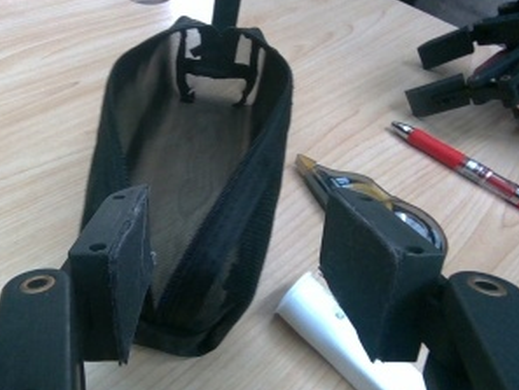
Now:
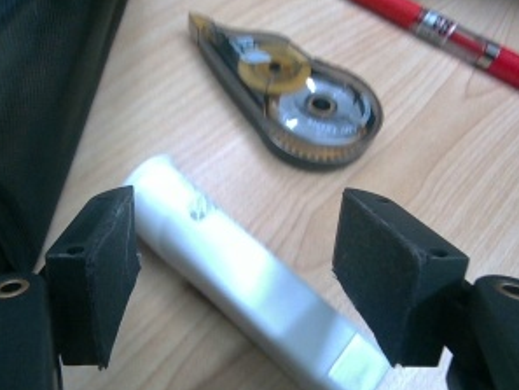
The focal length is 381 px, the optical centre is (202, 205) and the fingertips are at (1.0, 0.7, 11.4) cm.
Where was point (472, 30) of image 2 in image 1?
[503, 174]
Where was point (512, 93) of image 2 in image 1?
out of view
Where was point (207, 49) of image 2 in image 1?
[311, 182]
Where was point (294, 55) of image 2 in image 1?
[378, 191]
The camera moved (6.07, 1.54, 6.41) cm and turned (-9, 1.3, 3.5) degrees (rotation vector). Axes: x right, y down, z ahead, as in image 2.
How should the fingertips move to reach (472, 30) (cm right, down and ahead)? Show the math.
In image 1: (503, 174)
Lens distortion: small
Corrected for the turn = (503, 174) rotated by (9, -1.3, -3.5) degrees = (493, 95)
Parallax in y = 95 - 30 = 65 px
Pixels from centre = 95 - 205 = -110 px
Depth = (focal length * move down - pixels from centre * move ahead) / parallax = (381 * 1.54 - (-110) * 6.41) / 65 = (586.74 - (-705.1)) / 65 = 1291.84 / 65 = 19.9 cm
Right of the camera ≈ 14.3 cm
Down from the camera ≈ -9.2 cm
From the fingertips = (right, down, depth) - fingertips = (14.3, -9.2, 19.9) - (1.0, 0.7, 11.4) = (13.3, -9.9, 8.5) cm
Between the fingers? no
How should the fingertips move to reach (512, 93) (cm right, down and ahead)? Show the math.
In image 1: out of view, so can't triangulate
Depth ≈ 18.2 cm
Right of the camera ≈ 15.0 cm
Down from the camera ≈ -5.4 cm
From the fingertips = (right, down, depth) - fingertips = (15.0, -5.4, 18.2) - (1.0, 0.7, 11.4) = (14.0, -6.1, 6.8) cm
Between the fingers? no
